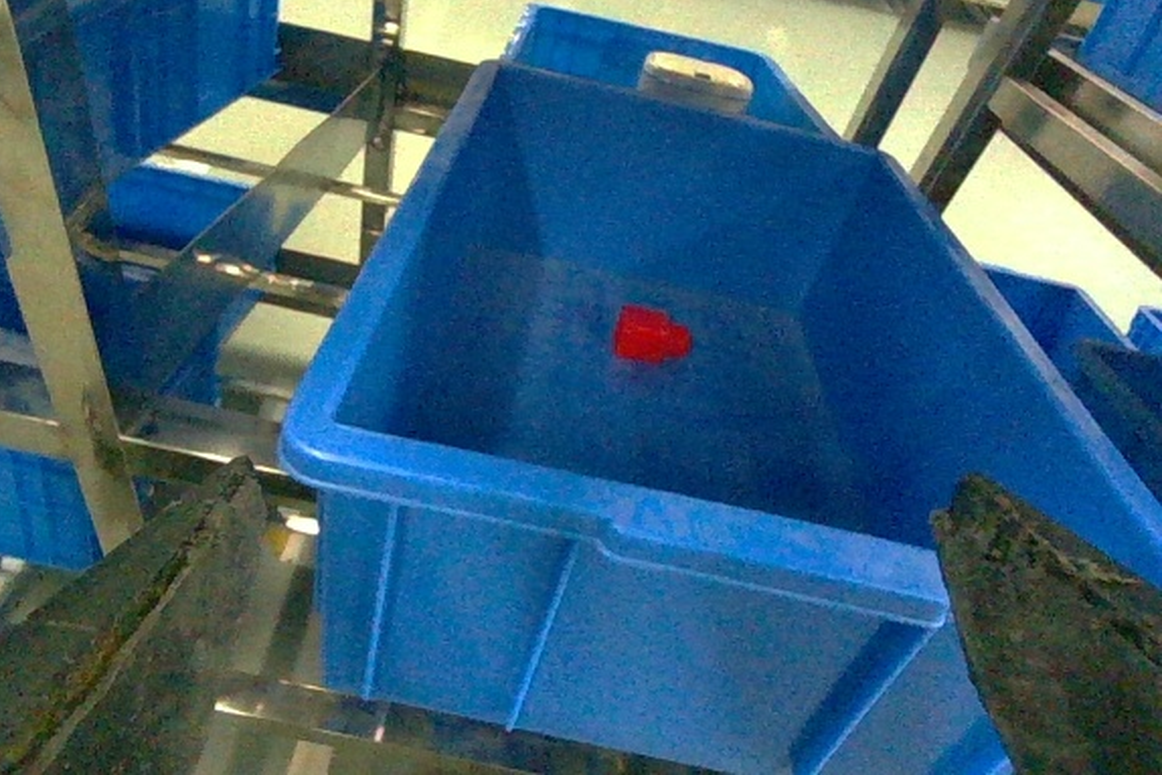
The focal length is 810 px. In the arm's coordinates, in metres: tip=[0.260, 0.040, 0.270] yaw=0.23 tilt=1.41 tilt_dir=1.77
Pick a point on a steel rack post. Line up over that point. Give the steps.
Steel rack post: pixel (19, 168)
Going straight down, the gripper lands: below the image
Offset right in the image ≈ -0.223 m
Offset up in the image ≈ 0.250 m
Image right, in the arm's axes = (cos(yaw), sin(yaw)) = (cos(0.23), sin(0.23)) = (0.974, 0.228)
Image up, in the arm's axes = (-sin(yaw), cos(yaw)) = (-0.228, 0.974)
Move = offset right · image right + offset up · image up = -0.223 · (0.974, 0.228) + 0.250 · (-0.228, 0.974) = (-0.274, 0.193) m
Goal = tip + move = (0.260, 0.040) + (-0.274, 0.193) = (-0.014, 0.233) m
Distance to move = √((-0.274)² + 0.193²) = 0.335 m
Lined up before the move (within 0.02 m)? 0.335 ≥ 0.02, so no
